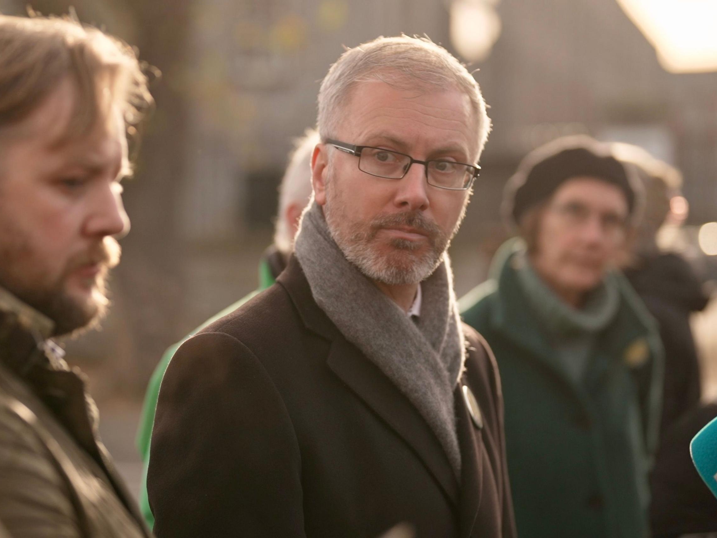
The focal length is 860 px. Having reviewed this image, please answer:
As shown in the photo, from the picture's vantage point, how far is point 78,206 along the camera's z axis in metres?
1.61

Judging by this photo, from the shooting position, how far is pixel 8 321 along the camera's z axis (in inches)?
53.6

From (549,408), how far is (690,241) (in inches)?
973

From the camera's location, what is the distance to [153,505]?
1849 millimetres

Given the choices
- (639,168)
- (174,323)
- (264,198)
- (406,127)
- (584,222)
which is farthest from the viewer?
(264,198)

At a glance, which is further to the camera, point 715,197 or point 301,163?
point 715,197

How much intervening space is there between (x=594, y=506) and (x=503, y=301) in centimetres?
89

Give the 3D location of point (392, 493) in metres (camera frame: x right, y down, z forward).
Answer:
(0.07, 0.49, 1.89)

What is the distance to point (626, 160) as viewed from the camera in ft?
14.8

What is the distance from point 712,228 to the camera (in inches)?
1150

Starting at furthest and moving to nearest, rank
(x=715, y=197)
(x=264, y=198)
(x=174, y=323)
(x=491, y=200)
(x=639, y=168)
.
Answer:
(x=715, y=197) → (x=264, y=198) → (x=491, y=200) → (x=174, y=323) → (x=639, y=168)

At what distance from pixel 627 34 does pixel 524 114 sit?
48.7 feet

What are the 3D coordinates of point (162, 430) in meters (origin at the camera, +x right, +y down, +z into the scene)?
(-0.42, 0.35, 1.86)

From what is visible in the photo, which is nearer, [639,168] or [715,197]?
[639,168]

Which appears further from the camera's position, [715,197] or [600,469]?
[715,197]

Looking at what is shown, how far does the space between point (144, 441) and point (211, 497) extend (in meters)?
1.49

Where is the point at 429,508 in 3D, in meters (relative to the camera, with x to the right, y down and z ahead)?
(0.16, 0.54, 1.94)

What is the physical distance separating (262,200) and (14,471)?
25131 mm

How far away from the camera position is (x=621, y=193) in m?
3.78

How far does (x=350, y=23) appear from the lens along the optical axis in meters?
23.6

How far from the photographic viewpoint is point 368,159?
2.04 m

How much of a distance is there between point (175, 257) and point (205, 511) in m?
8.81

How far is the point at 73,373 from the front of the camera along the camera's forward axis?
1.50 meters
